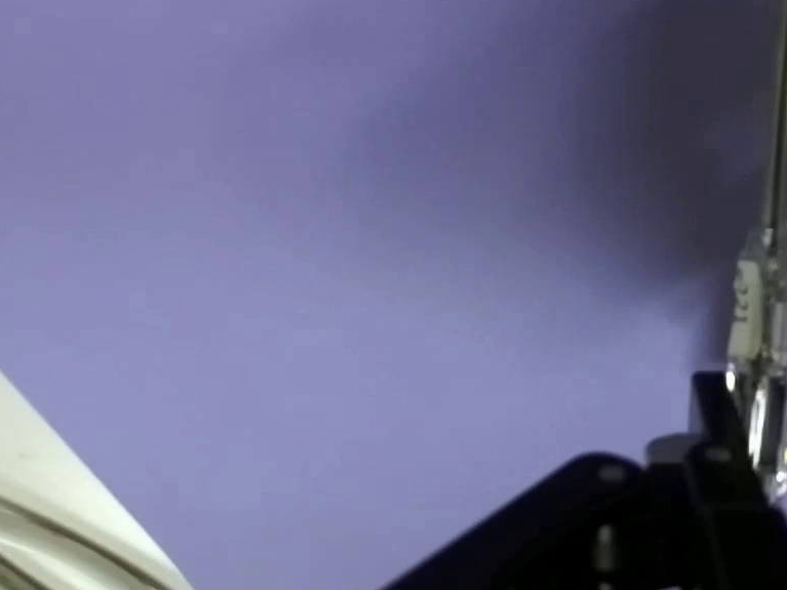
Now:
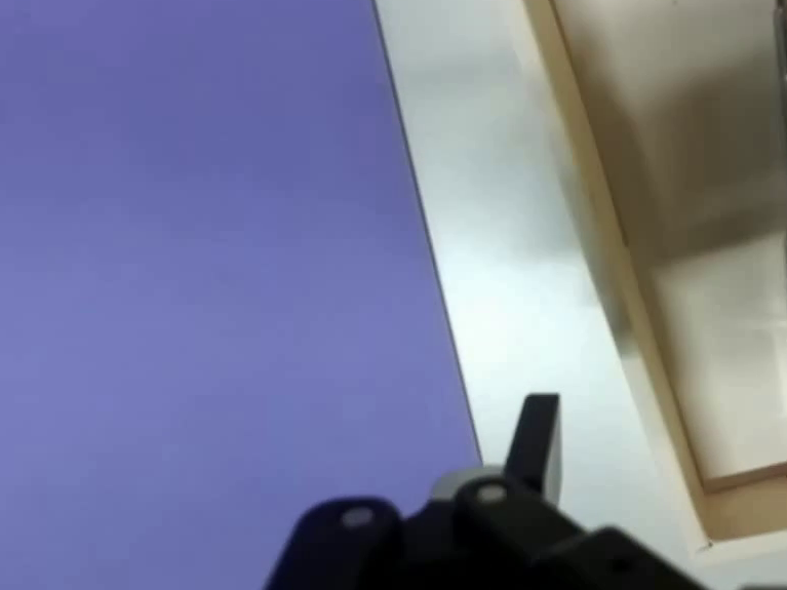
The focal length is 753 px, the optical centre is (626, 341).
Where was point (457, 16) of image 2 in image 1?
out of view
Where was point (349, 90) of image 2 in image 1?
out of view
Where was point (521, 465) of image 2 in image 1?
on the gripper
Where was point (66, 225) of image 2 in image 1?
[504, 235]
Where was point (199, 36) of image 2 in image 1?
out of view
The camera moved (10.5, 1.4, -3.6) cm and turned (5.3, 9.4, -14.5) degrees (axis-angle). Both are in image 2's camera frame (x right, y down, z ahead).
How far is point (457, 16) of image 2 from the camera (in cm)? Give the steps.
In image 1: out of view, so can't triangulate
Depth by eye ≈ 18.9 cm
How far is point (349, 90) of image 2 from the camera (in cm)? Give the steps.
In image 1: out of view, so can't triangulate
Depth by eye ≈ 19.7 cm
